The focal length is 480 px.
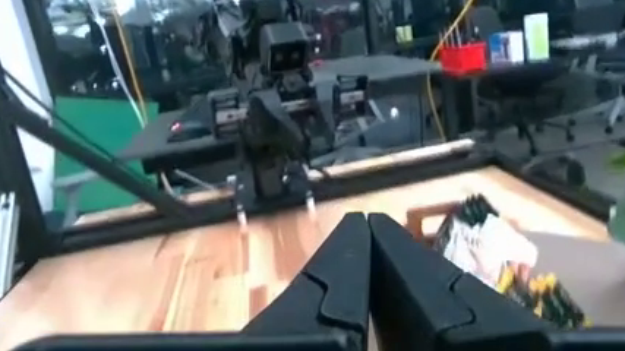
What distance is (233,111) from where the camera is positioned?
515 millimetres

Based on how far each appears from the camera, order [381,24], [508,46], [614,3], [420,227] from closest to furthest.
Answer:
1. [420,227]
2. [508,46]
3. [614,3]
4. [381,24]

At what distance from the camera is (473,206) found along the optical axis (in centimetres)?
44.9

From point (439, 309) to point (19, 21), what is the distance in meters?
3.818

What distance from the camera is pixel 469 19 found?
2.632 meters

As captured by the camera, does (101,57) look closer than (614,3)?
No

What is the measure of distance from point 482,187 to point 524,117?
2.701 meters

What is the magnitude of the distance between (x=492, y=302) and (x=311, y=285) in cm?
2.6

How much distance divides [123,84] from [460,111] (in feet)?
7.588

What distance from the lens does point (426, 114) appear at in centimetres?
307.8

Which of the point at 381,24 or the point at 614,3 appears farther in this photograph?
the point at 381,24

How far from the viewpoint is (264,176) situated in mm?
739

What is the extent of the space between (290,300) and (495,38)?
102.98 inches

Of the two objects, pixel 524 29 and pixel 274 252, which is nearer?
pixel 274 252

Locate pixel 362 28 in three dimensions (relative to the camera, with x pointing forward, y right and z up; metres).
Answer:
(3.057, 0.325, 0.956)

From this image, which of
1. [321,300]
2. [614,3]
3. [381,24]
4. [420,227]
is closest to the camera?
[321,300]

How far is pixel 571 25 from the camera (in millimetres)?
2766

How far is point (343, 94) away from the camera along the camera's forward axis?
1.793ft

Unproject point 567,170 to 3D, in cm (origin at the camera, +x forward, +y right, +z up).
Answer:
(66.9, 36.3, 0.7)

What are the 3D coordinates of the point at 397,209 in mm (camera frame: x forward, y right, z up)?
(679, 121, -48)

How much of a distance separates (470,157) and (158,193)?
511mm

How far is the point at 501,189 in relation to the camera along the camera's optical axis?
2.249 ft

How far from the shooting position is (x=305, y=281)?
74 millimetres
